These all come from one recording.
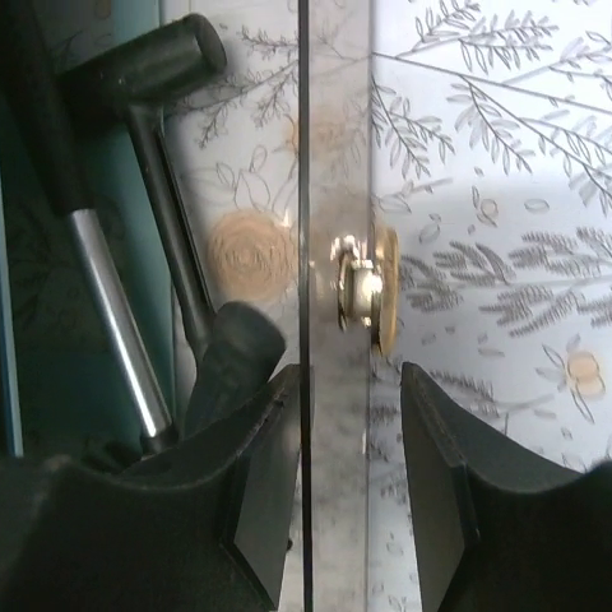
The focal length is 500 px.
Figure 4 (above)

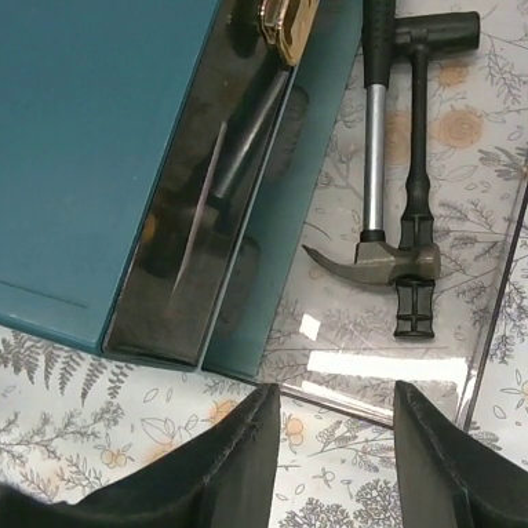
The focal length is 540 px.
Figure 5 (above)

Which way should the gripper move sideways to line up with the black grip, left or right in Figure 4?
left

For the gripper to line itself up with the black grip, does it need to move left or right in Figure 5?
right

